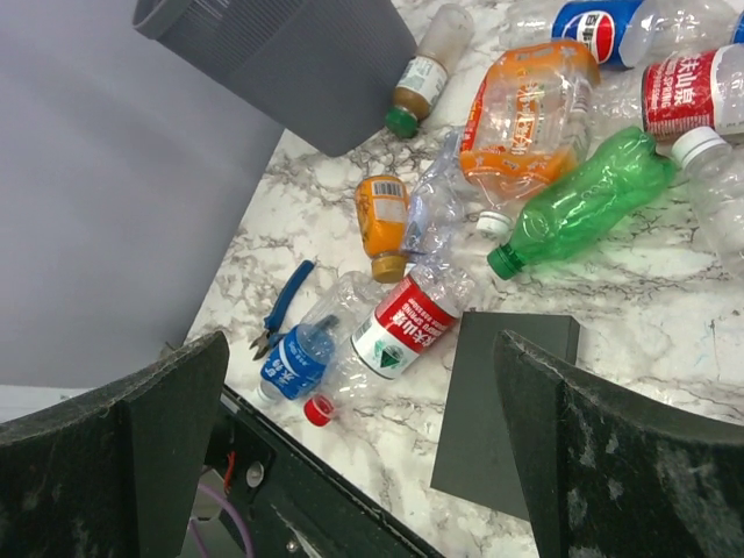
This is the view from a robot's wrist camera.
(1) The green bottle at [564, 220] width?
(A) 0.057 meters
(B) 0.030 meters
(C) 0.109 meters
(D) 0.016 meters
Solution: A
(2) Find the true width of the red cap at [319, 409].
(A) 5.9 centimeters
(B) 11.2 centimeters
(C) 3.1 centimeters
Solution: C
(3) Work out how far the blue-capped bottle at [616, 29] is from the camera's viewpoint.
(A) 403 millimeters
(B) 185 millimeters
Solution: A
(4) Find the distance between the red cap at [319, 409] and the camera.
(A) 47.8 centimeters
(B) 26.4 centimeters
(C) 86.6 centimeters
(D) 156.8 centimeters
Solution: A
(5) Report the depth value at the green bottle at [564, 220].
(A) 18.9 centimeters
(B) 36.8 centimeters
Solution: B
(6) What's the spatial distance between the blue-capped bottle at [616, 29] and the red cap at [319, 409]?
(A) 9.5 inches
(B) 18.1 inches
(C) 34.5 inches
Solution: B
